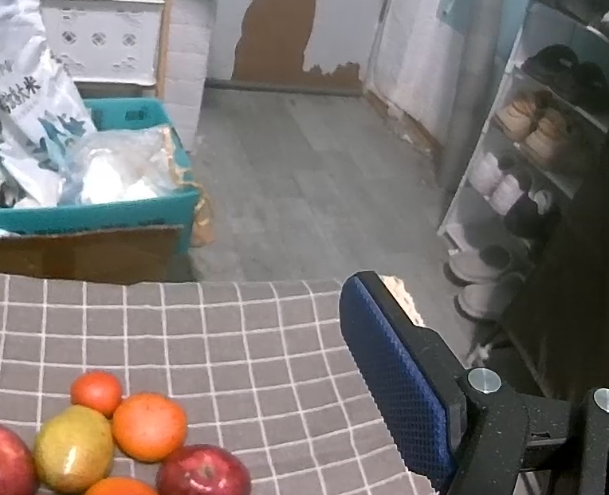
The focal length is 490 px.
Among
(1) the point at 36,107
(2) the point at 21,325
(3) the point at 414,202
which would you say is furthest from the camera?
(3) the point at 414,202

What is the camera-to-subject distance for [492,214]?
1.289m

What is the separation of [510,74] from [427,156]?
2.245ft

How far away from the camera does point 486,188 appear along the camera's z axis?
122.5cm

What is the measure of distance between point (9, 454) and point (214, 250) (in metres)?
0.859

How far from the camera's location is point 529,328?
0.910m

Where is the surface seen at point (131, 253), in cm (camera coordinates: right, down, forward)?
(-25.1, 1.2, 69.0)

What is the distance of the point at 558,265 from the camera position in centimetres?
83.3

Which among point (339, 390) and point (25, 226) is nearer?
point (339, 390)

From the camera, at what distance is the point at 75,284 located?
0.462 m

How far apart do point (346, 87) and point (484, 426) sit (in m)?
2.024

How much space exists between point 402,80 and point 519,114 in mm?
845

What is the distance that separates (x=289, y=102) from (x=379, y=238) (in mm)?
758

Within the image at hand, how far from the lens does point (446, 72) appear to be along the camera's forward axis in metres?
1.690

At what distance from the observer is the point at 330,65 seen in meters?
1.890

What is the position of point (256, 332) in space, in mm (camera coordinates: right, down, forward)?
(-47, 90, 513)

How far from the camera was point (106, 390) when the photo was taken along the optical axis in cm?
38.2

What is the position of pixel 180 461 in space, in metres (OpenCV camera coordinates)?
(-0.083, 0.169, 0.348)

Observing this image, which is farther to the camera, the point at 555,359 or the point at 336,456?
the point at 555,359

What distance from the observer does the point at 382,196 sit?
4.924 feet

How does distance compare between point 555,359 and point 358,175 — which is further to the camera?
point 358,175

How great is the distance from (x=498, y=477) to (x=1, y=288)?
0.491 m

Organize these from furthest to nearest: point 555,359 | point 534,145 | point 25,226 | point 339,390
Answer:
1. point 534,145
2. point 555,359
3. point 25,226
4. point 339,390
